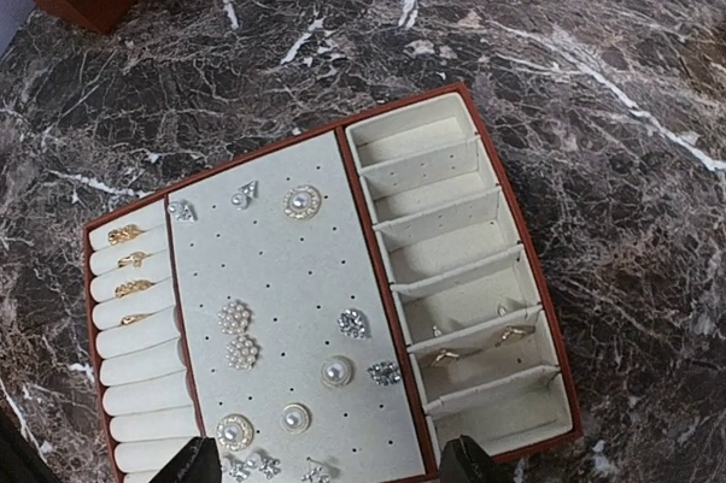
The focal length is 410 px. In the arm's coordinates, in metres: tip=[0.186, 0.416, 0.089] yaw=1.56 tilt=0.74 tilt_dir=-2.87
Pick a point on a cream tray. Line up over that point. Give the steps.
Cream tray: at (328, 306)
Going straight down, the gripper lands at: (367, 424)
Offset right in the picture ≈ -0.014 m
Offset up in the picture ≈ 0.046 m
Picture right, in the arm's axes = (cos(yaw), sin(yaw)) = (cos(1.56), sin(1.56)) = (0.011, 1.000)
Picture up, in the arm's axes = (-sin(yaw), cos(yaw)) = (-1.000, 0.011)
Move = offset right × picture right + offset up × picture up = -0.014 × (0.011, 1.000) + 0.046 × (-1.000, 0.011) = (-0.046, -0.013) m
New position = tip + move = (0.186, 0.416) + (-0.046, -0.013) = (0.140, 0.403) m
Distance to move = √((-0.046)² + (-0.013)²) = 0.048 m
Lined up before moving (within 0.02 m)? 0.048 ≥ 0.02, so no
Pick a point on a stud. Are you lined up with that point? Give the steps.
Stud: at (234, 429)
Going straight down, the gripper lands at: (367, 424)
Offset right in the picture ≈ -0.054 m
Offset up in the picture ≈ -0.006 m
Picture right, in the arm's axes = (cos(yaw), sin(yaw)) = (cos(1.56), sin(1.56)) = (0.011, 1.000)
Picture up, in the arm's axes = (-sin(yaw), cos(yaw)) = (-1.000, 0.011)
Move = offset right × picture right + offset up × picture up = -0.054 × (0.011, 1.000) + (-0.006) × (-1.000, 0.011) = (0.005, -0.054) m
New position = tip + move = (0.186, 0.416) + (0.005, -0.054) = (0.191, 0.362) m
Distance to move = √(0.005² + (-0.054)²) = 0.054 m
Lined up (within 0.02 m)? 0.054 ≥ 0.02, so no
